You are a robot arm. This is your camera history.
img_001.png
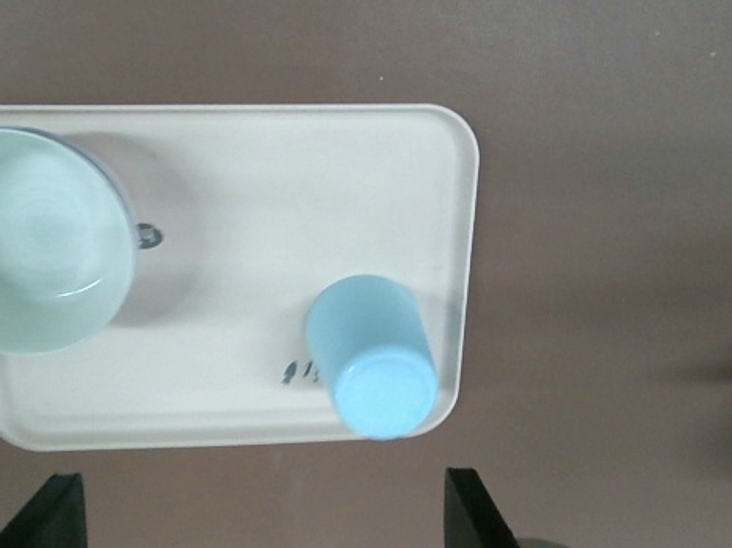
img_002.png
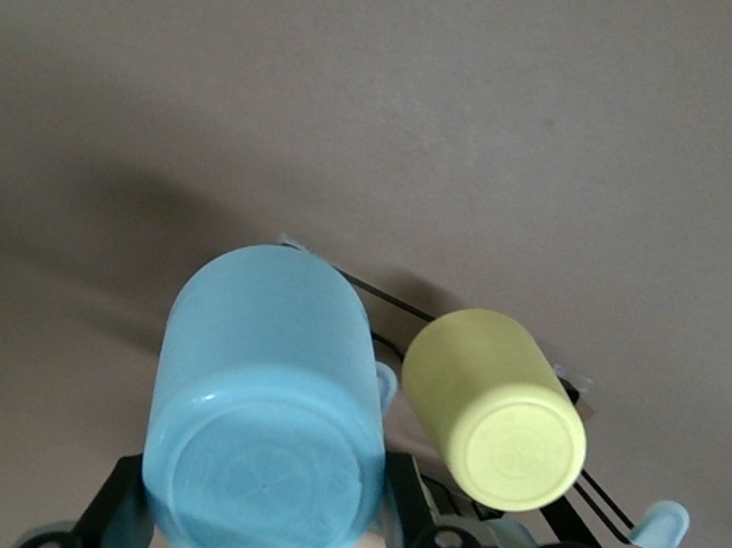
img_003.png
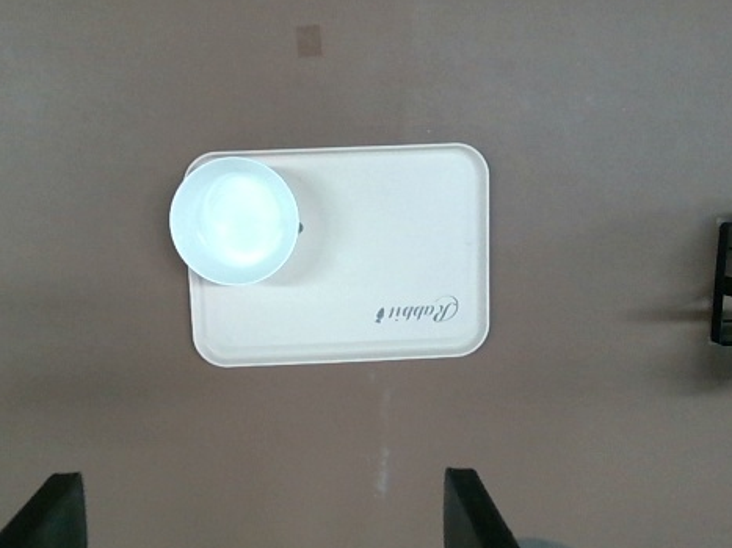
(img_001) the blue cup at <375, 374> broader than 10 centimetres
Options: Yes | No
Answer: No
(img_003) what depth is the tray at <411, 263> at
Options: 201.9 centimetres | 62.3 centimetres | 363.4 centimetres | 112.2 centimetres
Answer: 62.3 centimetres
